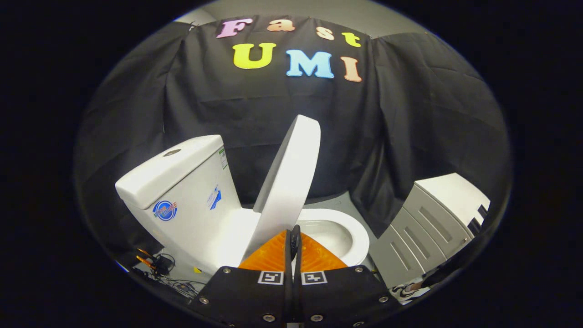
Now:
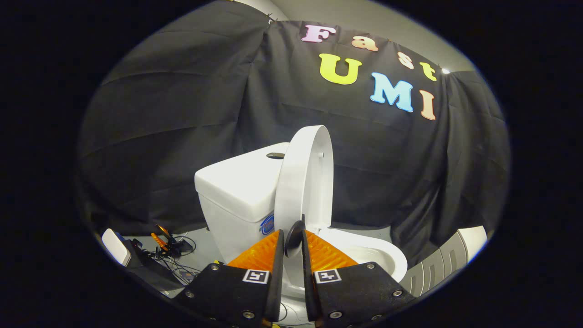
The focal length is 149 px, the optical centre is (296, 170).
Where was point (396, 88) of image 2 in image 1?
[313, 59]
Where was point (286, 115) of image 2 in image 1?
[207, 112]
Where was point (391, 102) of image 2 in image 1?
[308, 73]
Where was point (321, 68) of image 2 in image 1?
[235, 59]
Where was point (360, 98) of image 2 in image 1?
[277, 76]
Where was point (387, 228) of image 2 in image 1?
[345, 193]
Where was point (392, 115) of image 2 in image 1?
[312, 85]
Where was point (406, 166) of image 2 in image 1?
[341, 130]
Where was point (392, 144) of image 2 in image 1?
[319, 112]
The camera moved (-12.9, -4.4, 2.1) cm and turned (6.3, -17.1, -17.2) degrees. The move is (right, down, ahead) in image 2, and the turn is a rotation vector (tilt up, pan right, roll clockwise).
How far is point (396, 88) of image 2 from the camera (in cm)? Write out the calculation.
Match in image 1: (313, 59)
Lens distortion: too large to triangulate
Estimated depth ~ 79.0 cm
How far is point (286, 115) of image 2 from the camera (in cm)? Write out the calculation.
Match in image 1: (207, 112)
Lens distortion: too large to triangulate
Estimated depth ~ 97.6 cm
